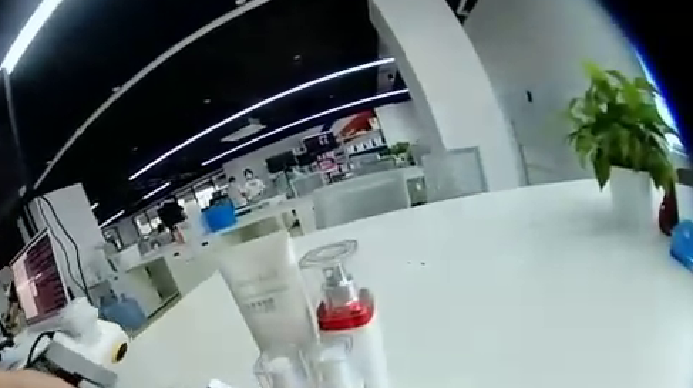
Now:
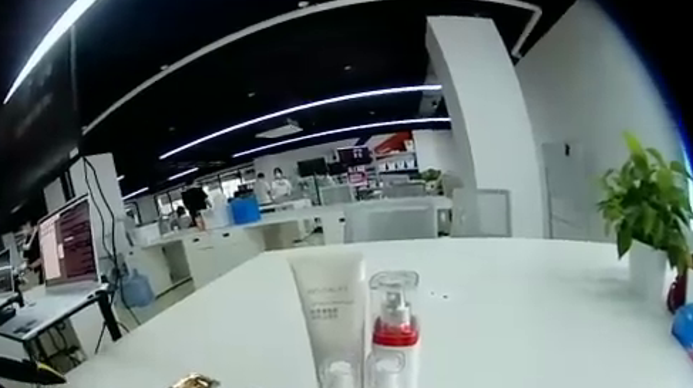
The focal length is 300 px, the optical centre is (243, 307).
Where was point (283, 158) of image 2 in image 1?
[252, 158]
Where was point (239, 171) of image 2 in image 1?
[211, 178]
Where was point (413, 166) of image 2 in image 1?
[381, 143]
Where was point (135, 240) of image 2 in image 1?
[118, 265]
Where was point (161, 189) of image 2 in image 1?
[137, 210]
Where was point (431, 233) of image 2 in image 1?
[405, 204]
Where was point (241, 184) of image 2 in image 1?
[215, 191]
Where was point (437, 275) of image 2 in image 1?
[413, 243]
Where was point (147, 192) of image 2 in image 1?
[124, 215]
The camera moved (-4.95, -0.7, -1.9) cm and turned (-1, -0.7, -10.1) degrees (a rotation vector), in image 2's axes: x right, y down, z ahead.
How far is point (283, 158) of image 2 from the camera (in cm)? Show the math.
Same point in image 1: (252, 158)
Lens distortion: too large to triangulate
Estimated depth ≈ 507.9 cm
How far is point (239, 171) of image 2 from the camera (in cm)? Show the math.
Same point in image 1: (211, 178)
Lens distortion: too large to triangulate
Estimated depth ≈ 527.8 cm
